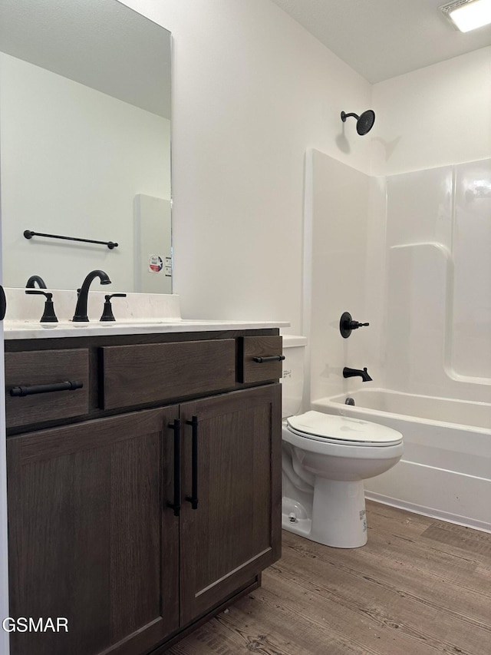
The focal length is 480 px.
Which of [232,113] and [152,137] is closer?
[152,137]

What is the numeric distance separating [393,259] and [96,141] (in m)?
2.07

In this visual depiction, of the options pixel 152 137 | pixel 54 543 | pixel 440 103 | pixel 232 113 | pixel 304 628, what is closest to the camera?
pixel 54 543

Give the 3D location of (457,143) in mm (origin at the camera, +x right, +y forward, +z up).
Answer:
(1260, 2861, 1089)

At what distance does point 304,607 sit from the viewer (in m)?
1.56

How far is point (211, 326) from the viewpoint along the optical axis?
1.33 meters

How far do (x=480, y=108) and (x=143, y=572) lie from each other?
293 centimetres

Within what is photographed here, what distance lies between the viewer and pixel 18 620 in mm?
889

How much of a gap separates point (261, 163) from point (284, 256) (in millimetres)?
460

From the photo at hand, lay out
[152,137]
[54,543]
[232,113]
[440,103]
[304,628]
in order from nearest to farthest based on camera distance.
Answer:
[54,543] < [304,628] < [152,137] < [232,113] < [440,103]

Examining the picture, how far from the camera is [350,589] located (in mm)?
1664

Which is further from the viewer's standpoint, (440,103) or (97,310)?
(440,103)

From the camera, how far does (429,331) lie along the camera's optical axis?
2928 mm

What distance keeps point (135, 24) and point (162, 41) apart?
12 centimetres

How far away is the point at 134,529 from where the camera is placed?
3.63 ft

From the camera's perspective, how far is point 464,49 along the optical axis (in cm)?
277

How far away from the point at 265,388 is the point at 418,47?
7.74ft

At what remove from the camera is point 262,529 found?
1.52m

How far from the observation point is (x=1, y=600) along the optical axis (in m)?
0.73

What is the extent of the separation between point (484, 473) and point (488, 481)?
3 centimetres

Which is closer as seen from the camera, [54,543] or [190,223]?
[54,543]

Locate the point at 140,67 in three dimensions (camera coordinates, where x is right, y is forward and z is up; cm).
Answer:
(-39, 177, 95)

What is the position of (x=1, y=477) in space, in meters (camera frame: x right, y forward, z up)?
(-0.37, 0.74, -0.23)
